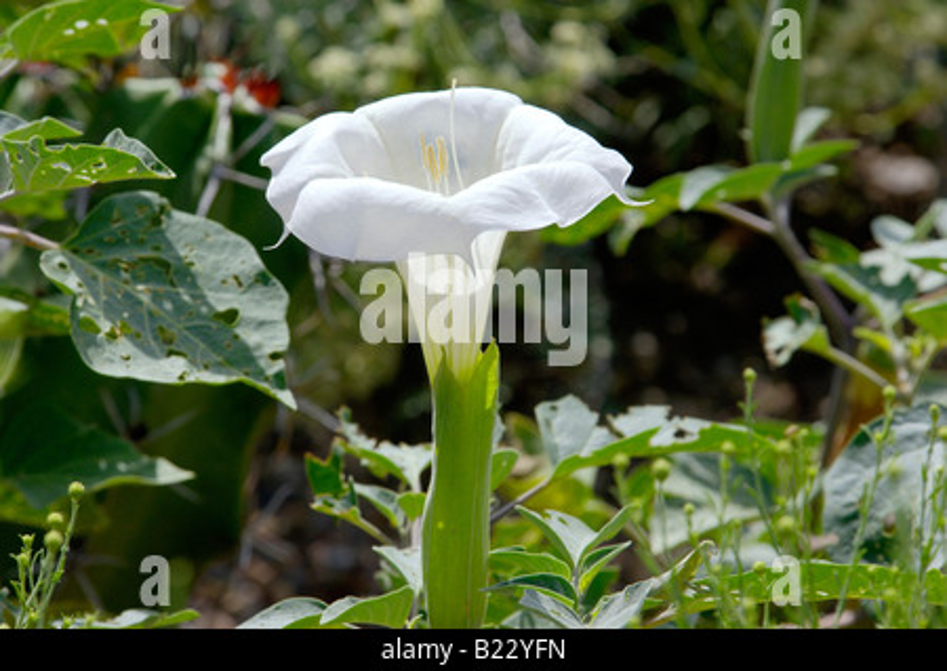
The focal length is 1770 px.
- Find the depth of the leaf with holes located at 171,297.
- Estimated at 59.4 cm.
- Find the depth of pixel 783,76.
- Estimated at 69.8 cm.
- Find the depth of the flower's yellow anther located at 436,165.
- Estimated at 55.9 cm.
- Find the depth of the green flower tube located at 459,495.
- Estimated at 52.9 cm.
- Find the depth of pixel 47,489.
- Estimated at 63.7 cm.
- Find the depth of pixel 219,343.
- Estimated at 58.2 cm.
